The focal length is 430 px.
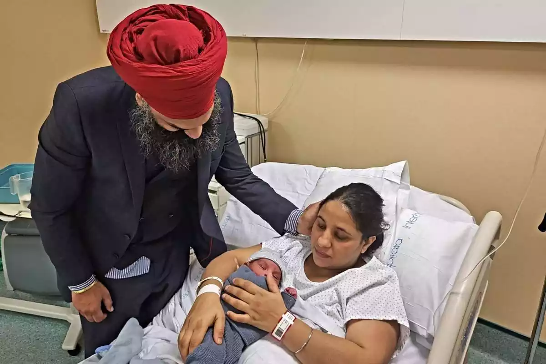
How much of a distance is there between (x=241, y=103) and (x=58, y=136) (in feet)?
4.30

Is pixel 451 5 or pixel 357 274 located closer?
pixel 357 274

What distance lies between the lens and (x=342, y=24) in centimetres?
181

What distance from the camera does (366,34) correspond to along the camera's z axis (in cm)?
177

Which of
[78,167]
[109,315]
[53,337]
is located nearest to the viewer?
[78,167]

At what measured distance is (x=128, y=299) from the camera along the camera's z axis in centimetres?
136

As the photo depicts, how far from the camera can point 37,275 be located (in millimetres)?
2051

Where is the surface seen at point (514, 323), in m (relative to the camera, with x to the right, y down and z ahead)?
(1.06, 0.62, 1.88)

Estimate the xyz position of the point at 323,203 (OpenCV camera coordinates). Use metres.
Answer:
(0.16, 0.07, 1.35)

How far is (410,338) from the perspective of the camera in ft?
4.35

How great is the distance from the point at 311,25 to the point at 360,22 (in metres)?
0.23

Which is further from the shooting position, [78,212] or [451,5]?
[451,5]

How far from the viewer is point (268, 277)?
1264 mm

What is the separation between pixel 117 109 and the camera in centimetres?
112

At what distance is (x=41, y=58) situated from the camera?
2.76m

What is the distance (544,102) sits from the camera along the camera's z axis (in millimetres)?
1559

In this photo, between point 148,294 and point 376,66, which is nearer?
point 148,294

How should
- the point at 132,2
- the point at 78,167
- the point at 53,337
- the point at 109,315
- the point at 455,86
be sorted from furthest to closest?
the point at 132,2 → the point at 53,337 → the point at 455,86 → the point at 109,315 → the point at 78,167

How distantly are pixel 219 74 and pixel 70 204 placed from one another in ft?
1.83

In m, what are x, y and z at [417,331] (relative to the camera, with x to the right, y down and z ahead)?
(0.44, 0.46, 1.31)

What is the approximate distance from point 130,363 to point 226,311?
28 centimetres

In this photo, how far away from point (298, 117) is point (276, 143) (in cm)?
20

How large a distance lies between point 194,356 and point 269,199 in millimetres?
593
